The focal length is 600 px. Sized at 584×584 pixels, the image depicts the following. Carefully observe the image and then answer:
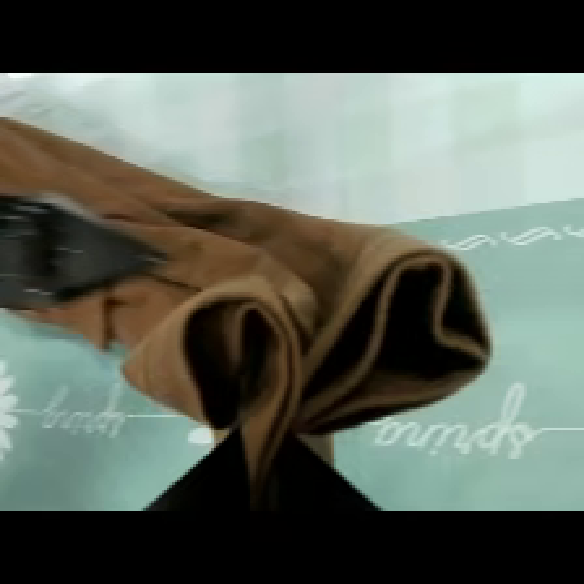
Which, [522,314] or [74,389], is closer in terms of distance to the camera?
[522,314]

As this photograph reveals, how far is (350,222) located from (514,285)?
0.12 metres

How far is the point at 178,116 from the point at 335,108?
13.8 cm

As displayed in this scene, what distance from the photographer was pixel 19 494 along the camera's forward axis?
0.56 metres

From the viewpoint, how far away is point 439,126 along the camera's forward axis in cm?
39.0

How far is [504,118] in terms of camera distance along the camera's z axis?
371 mm

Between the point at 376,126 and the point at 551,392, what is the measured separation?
8.12 inches

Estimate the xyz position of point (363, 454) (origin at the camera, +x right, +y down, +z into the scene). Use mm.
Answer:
(76, 90, 411)

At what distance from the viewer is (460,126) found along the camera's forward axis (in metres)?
0.38

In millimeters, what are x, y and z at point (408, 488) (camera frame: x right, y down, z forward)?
(102, 109, 396)

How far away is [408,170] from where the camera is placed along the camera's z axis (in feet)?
1.31

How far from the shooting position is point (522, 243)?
1.197 ft

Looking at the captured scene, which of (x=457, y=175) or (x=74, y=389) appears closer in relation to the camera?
(x=457, y=175)

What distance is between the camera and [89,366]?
0.53 meters

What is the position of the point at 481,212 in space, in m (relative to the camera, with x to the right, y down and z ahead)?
(0.143, -0.071, 0.377)

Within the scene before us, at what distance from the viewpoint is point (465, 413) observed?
38.0cm

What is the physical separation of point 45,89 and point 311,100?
28.2cm

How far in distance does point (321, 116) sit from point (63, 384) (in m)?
0.32

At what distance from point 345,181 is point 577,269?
0.16 metres

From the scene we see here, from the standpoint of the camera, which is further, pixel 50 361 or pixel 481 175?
pixel 50 361

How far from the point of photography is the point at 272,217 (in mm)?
439
